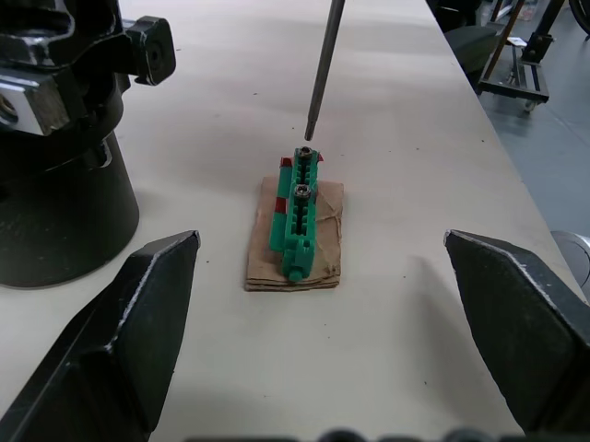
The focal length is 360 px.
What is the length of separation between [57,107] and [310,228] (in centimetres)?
6.5

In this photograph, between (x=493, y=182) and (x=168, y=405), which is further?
(x=493, y=182)

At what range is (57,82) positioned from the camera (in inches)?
2.47

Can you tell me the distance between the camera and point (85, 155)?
0.085 m

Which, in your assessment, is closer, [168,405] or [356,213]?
[168,405]

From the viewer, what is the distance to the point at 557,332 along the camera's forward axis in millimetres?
59

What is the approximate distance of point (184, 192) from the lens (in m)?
0.130

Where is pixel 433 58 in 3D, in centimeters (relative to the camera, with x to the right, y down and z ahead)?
(9.6, -11.2, 25.1)

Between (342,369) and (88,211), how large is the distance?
7.8 cm

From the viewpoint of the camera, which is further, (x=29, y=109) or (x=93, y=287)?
(x=93, y=287)

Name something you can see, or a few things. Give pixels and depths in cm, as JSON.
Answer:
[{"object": "small green screw holder", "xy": [297, 217], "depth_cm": 11.0}]

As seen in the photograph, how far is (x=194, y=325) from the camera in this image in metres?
0.093

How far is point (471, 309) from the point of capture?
87 mm

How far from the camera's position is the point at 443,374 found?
0.089 m

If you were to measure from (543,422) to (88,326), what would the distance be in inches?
3.14

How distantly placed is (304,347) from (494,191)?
10.1 cm

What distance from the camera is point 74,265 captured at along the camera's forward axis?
0.333 feet

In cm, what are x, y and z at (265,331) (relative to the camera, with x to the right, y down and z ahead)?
(-0.8, 2.9, 9.3)
